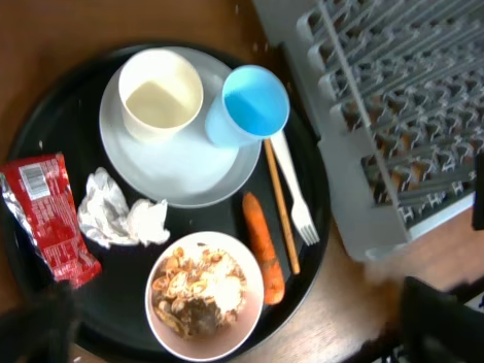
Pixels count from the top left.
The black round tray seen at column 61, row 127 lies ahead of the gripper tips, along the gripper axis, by 10 in.
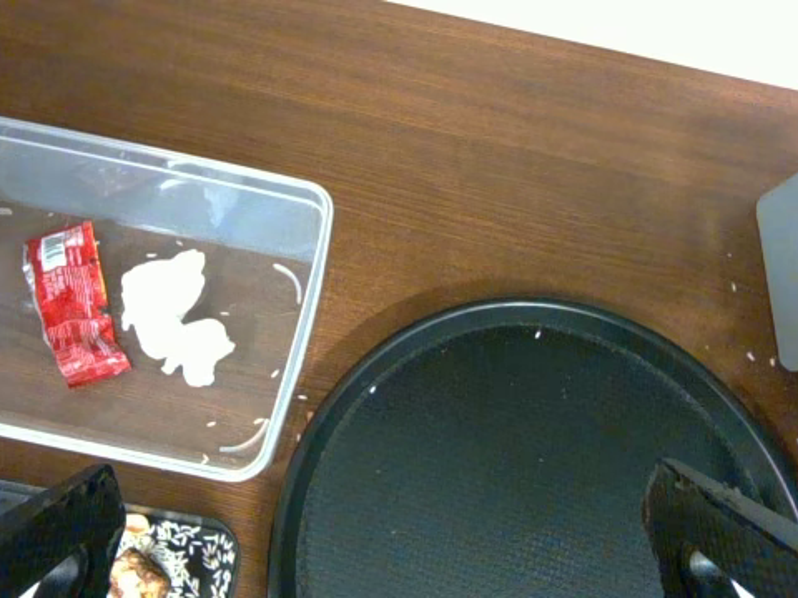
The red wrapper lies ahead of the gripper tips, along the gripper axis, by 11 in.
